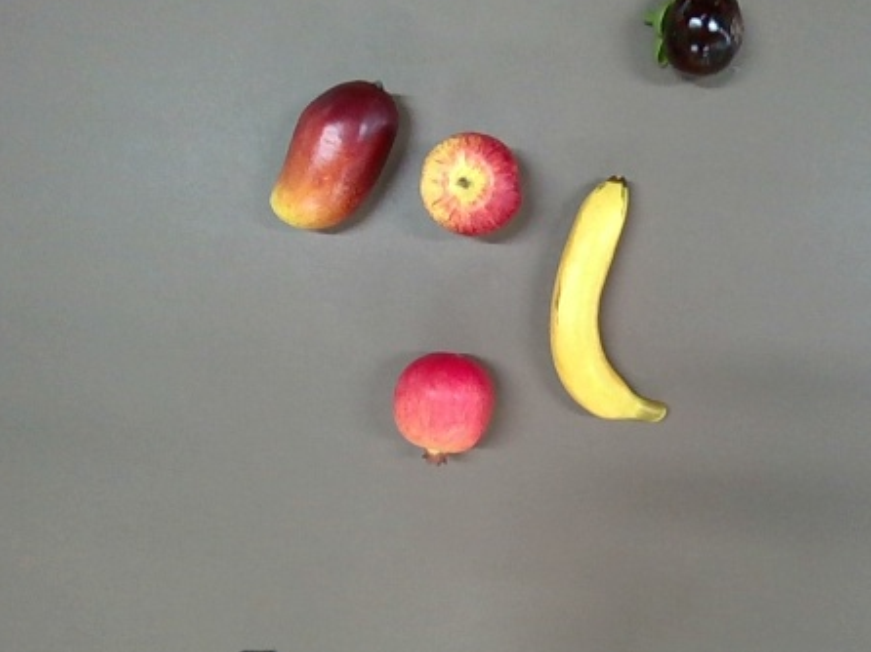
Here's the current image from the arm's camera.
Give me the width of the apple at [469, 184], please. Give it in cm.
7.2 centimeters
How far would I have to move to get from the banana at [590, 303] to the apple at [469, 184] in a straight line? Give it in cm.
12.4 centimeters
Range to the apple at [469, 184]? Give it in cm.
53.3 centimeters
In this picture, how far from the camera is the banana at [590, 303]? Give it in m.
0.573 meters
